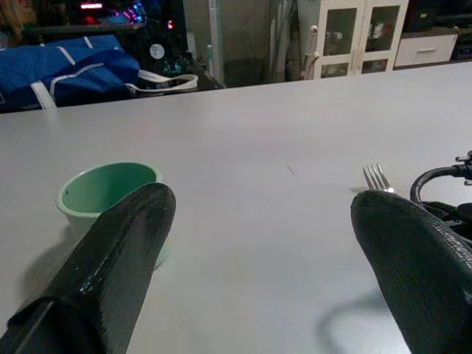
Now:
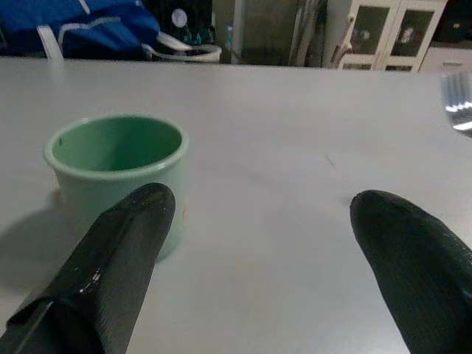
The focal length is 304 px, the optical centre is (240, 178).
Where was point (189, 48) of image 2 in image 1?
[169, 79]
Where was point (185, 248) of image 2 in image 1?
[171, 260]
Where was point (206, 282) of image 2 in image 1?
[188, 284]
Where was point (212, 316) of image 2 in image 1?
[192, 307]
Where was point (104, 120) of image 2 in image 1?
[95, 170]
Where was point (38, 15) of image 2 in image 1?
[31, 73]
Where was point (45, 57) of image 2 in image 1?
[40, 109]
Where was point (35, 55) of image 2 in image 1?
[31, 108]
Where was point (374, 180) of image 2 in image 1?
[328, 182]
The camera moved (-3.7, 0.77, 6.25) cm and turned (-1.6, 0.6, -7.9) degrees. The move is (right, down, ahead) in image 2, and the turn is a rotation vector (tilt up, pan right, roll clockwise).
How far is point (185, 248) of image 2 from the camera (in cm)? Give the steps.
Match in image 1: (171, 260)
Lens distortion: small
Corrected for the turn = (171, 260) rotated by (1.6, -0.6, 7.9) degrees = (158, 241)
Parallax in x = 158 - 185 = -27 px
Pixels from centre = 158 - 240 = -82 px
Depth = (focal length · move right - pixels from centre · move ahead) / parallax = (304 · (-3.7) - (-82) · 6.25) / (-27) = (-1124.8 - (-512.5)) / (-27) = -612.3 / (-27) = 22.7 cm
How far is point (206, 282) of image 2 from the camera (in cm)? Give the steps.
Match in image 1: (188, 284)
Lens distortion: small
Corrected for the turn = (188, 284) rotated by (1.6, -0.6, 7.9) degrees = (172, 267)
Parallax in x = 172 - 206 = -34 px
Pixels from centre = 172 - 240 = -68 px
Depth = (focal length · move right - pixels from centre · move ahead) / parallax = (304 · (-3.7) - (-68) · 6.25) / (-34) = (-1124.8 - (-425)) / (-34) = -699.8 / (-34) = 20.6 cm
